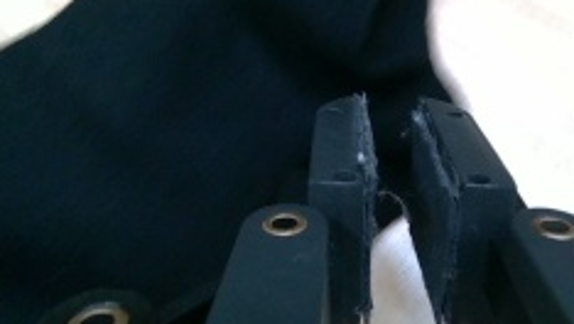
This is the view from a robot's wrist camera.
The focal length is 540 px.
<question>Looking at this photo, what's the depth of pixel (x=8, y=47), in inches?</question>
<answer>Approximately 5.9 inches.</answer>
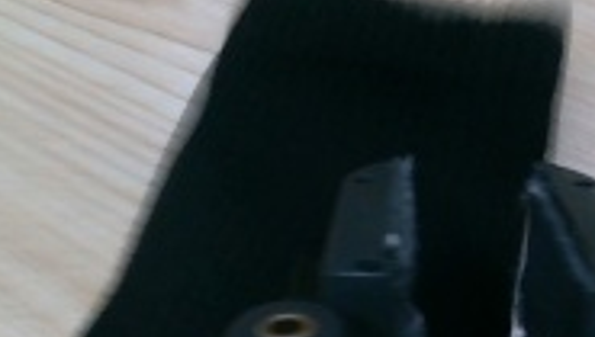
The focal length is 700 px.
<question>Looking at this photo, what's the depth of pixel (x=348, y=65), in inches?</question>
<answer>Approximately 5.6 inches.</answer>
